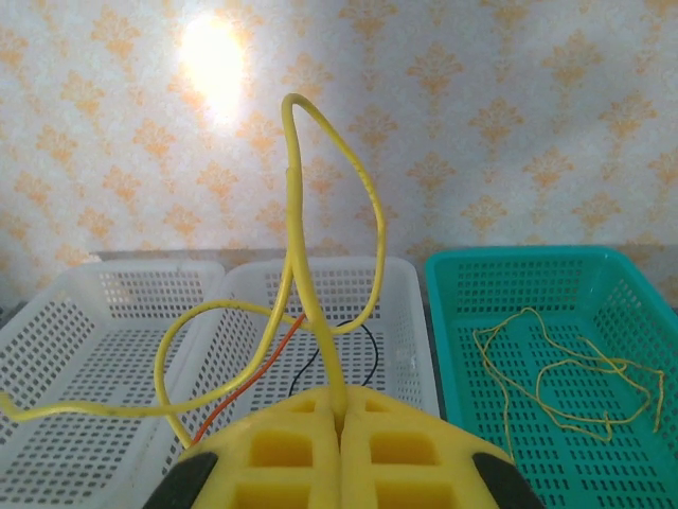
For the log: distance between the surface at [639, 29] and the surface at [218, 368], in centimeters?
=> Roughly 58.3 cm
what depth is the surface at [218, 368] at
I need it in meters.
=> Roughly 0.499 m
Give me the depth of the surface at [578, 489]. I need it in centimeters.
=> Roughly 41.1 cm
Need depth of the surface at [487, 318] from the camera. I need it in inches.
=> Roughly 23.6 in
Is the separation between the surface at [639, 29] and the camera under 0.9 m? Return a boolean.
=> True
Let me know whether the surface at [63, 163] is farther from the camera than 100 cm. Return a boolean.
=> False
